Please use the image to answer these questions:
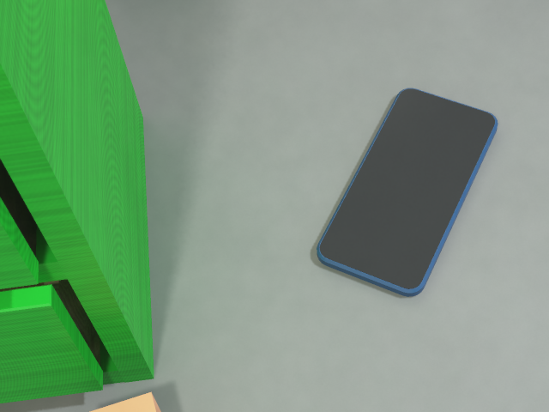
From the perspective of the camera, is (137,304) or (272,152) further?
(272,152)

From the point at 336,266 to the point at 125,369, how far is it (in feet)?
0.477

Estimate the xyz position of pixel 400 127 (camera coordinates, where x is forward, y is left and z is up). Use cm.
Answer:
(68.6, -8.5, 5.3)

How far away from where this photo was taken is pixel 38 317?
50.5 cm

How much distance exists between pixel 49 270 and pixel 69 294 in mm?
57

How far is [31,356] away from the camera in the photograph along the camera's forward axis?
0.542 metres

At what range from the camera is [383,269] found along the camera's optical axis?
62.9 centimetres

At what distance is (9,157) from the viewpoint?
0.410 m

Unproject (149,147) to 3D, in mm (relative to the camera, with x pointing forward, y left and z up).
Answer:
(705, 87, 41)

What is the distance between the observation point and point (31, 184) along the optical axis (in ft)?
1.405

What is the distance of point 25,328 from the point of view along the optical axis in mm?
514

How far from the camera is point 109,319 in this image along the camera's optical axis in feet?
1.773

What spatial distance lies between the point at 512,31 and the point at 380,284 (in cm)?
23.1

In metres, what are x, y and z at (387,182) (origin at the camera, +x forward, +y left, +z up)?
(0.663, -0.074, 0.016)

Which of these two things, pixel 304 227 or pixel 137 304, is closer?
pixel 137 304

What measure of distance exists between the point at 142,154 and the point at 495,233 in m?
0.243

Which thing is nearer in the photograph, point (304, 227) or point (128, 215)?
point (128, 215)

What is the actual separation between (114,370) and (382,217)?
0.637 feet

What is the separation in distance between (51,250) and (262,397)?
0.580ft

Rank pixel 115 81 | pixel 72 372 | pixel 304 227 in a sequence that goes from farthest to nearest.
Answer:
1. pixel 304 227
2. pixel 115 81
3. pixel 72 372

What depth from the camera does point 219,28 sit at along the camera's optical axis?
75.8cm

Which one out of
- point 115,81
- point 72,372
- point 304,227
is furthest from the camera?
point 304,227

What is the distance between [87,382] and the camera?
0.578 m
